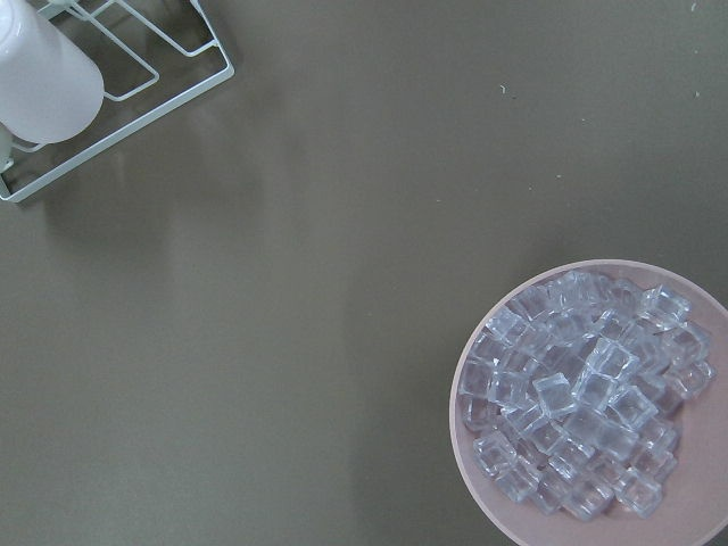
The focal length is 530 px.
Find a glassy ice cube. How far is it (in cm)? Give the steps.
Position in the image: (494, 449)
Opposite edges: (485, 434), (502, 469)
Size in pixels = √((502 - 485)² + (469 - 434)²) = 39 px
True size ≈ 2.6 cm
Depth = focal length · true size / size in pixels = 530 · 2.6 / 39 = 35.3 cm
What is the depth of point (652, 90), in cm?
42.7
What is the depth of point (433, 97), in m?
0.438
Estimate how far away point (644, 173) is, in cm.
42.7
